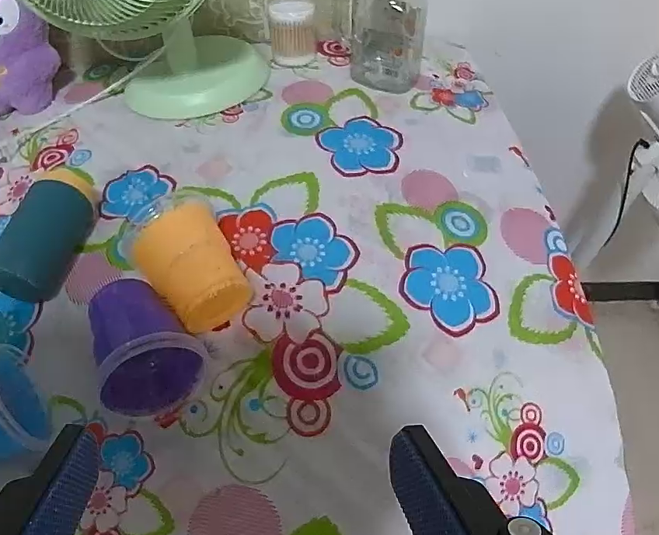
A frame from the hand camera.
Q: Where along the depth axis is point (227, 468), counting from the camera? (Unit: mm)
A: 279mm
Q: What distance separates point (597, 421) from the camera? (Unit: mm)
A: 304mm
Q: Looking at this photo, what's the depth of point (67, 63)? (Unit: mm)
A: 575mm
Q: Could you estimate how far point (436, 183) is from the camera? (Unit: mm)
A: 435mm
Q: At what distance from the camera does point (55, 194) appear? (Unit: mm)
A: 350mm
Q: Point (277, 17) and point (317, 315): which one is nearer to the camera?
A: point (317, 315)
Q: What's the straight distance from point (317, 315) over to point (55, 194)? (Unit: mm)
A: 239mm
